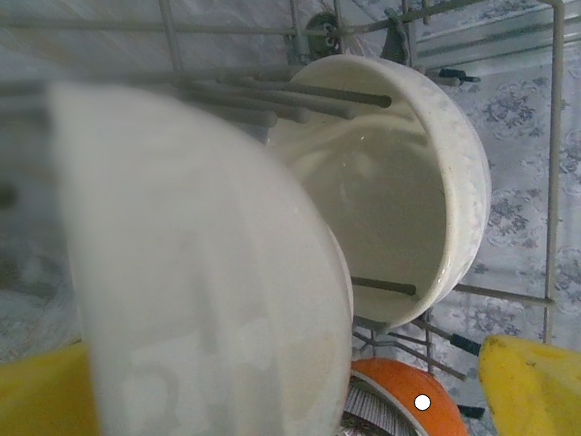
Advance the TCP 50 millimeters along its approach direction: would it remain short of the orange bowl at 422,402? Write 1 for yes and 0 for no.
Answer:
1
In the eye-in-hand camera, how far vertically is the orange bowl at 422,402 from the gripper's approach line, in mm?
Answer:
down by 113
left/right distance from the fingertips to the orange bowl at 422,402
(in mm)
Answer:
right by 72
